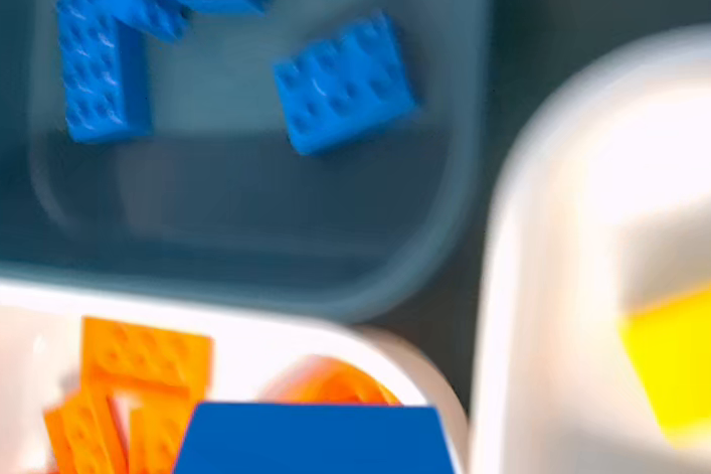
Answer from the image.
Operator: If the arm is centered on the blue brick seen at x=106, y=72 and needs to be centered on the blue lego seen at x=340, y=86, does it move right or left in the camera view?
Robot: right
Operator: If I tell someone standing where the camera is to look right of the blue lego seen at x=340, y=86 to find the blue brick seen at x=106, y=72, is that correct advice?
Robot: no
